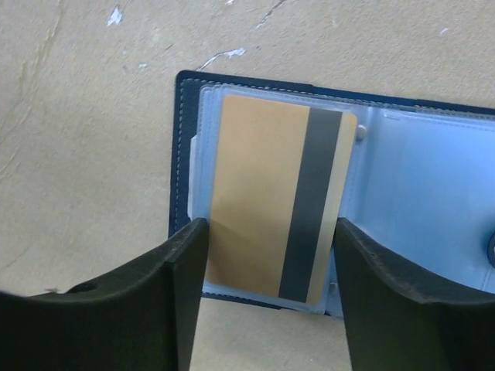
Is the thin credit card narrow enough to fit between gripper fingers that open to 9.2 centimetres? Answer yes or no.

yes

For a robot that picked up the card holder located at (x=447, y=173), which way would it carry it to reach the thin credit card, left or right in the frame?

left

